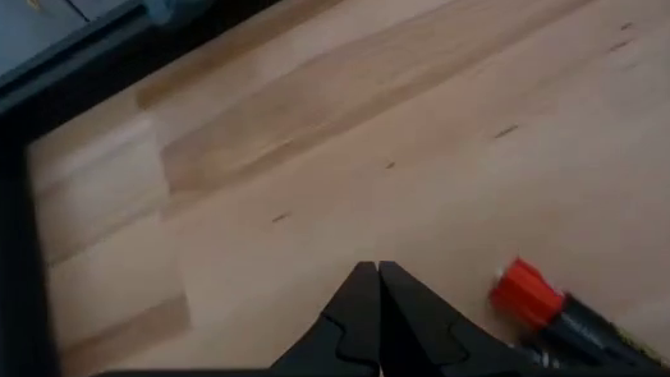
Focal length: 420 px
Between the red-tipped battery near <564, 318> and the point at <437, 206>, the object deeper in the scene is the point at <437, 206>.
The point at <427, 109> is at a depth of 15 centimeters.
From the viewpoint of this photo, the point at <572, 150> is 13 centimeters away.
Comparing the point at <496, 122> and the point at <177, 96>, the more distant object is the point at <177, 96>.
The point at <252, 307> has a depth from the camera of 14 centimeters.
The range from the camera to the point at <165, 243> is 15 centimeters.
